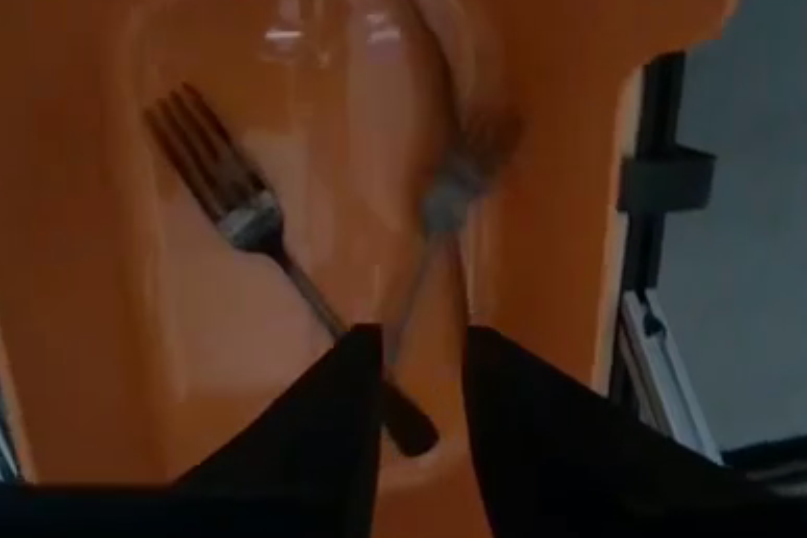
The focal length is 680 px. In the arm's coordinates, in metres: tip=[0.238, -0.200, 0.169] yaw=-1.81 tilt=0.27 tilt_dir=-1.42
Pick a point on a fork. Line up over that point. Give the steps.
Fork: pixel (230, 188)
Where the gripper would land: (289, 189)
Error right in the picture: about -0.024 m
Error up in the picture: about 0.002 m
Picture right, in the arm's axes = (cos(yaw), sin(yaw)) = (cos(-1.81), sin(-1.81)) = (-0.237, -0.972)
Picture up, in the arm's axes = (-sin(yaw), cos(yaw)) = (0.972, -0.237)
Move = error right * picture right + error up * picture up = -0.024 * (-0.237, -0.972) + 0.002 * (0.972, -0.237) = (0.008, 0.023) m
Goal = tip + move = (0.238, -0.200) + (0.008, 0.023) = (0.246, -0.177) m
Length of the move = sqrt(0.008^2 + 0.023^2) = 0.024 m
Lined up before the move (within 0.02 m)? 0.024 >= 0.02, so no
